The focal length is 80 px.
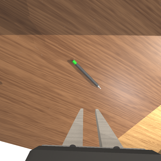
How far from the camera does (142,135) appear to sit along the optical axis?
137.2 cm

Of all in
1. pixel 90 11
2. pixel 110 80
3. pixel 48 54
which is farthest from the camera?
pixel 110 80

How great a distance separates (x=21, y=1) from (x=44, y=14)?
4.4 cm

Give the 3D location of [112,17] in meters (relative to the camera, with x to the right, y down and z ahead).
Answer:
(0.066, -0.127, 0.158)

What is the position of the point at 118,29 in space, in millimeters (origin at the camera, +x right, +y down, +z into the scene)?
(82, -109, 166)

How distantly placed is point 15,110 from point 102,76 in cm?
31.3

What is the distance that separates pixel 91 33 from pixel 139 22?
9.9cm

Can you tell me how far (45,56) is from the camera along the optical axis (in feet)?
0.64

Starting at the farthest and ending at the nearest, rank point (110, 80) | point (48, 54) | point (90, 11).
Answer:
point (110, 80), point (48, 54), point (90, 11)

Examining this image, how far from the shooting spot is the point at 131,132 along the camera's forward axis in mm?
1338

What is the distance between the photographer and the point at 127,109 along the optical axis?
0.858ft

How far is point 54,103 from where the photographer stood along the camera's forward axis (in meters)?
0.26

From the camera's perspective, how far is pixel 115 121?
287mm

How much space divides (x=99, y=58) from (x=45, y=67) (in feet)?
0.47

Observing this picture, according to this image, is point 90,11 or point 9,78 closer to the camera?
point 90,11

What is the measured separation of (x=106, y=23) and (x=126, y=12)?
0.04 m

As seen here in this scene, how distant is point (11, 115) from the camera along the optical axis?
0.29m

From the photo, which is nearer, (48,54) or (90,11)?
(90,11)

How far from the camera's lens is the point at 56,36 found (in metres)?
0.18

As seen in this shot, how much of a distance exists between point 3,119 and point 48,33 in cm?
35.4

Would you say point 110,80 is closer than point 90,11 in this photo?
No

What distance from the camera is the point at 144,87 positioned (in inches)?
8.83

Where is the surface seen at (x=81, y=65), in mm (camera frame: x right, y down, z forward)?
(2, -40, 202)
